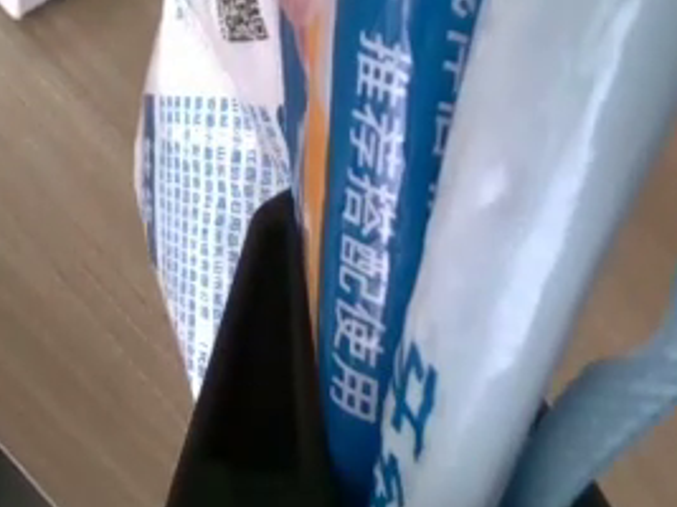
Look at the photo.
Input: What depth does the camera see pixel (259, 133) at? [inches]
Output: about 5 in
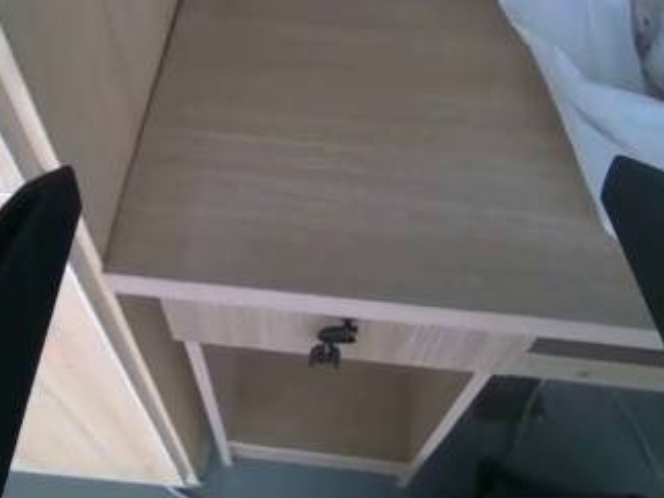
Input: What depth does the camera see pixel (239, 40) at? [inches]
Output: about 22 in
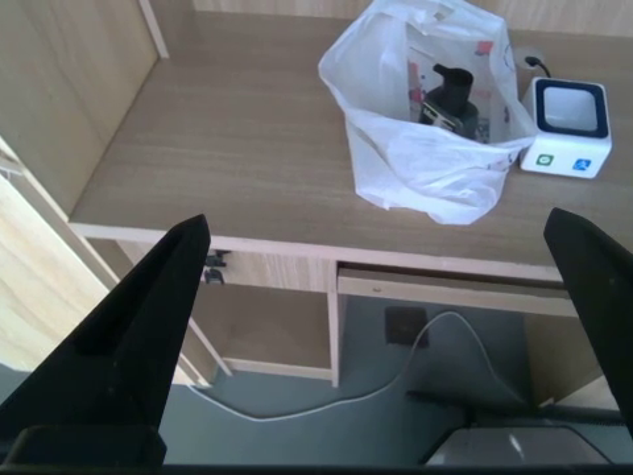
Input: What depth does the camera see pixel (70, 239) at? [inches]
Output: about 21 in
